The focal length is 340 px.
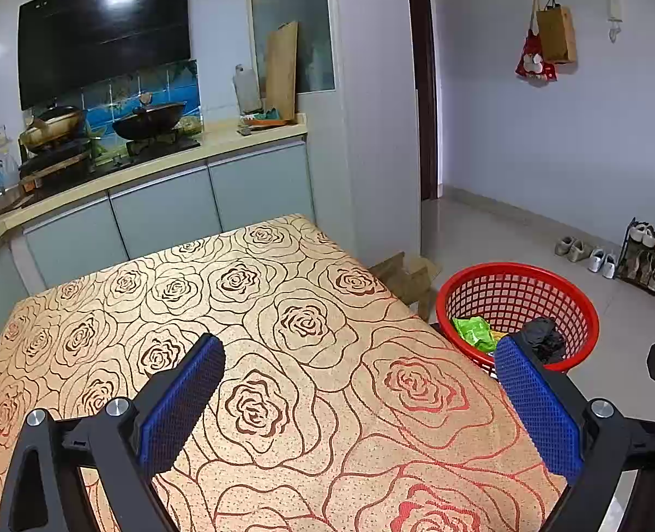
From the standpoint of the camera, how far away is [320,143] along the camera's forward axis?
112.4 cm

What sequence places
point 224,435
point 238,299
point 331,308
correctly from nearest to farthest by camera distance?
point 224,435 → point 331,308 → point 238,299

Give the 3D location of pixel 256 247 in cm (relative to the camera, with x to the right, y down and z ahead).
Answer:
(-11.9, -3.0, 55.3)

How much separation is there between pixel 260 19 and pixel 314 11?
58.0 centimetres

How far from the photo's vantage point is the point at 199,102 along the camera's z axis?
141.9 cm

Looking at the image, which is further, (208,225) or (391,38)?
(208,225)

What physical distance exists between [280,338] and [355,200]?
0.81 meters

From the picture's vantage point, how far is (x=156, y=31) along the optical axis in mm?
1075

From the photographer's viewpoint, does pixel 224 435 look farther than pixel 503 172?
No

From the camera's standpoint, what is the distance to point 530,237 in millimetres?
1779

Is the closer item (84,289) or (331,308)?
(331,308)

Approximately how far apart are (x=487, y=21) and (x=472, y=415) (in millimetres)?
2297

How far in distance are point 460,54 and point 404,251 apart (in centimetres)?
159.8

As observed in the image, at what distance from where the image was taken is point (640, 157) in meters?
1.10

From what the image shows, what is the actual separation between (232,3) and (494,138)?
5.941 ft

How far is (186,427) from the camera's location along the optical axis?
80 mm

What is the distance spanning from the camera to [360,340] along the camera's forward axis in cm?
34.0

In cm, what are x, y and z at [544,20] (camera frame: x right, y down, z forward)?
(115.4, -133.1, 117.4)

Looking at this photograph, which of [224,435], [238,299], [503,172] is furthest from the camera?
[503,172]

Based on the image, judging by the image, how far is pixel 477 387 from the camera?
0.856 ft

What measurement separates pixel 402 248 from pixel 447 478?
3.794 feet

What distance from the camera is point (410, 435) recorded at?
0.23 m

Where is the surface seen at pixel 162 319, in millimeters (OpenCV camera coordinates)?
(-218, 72, 403)
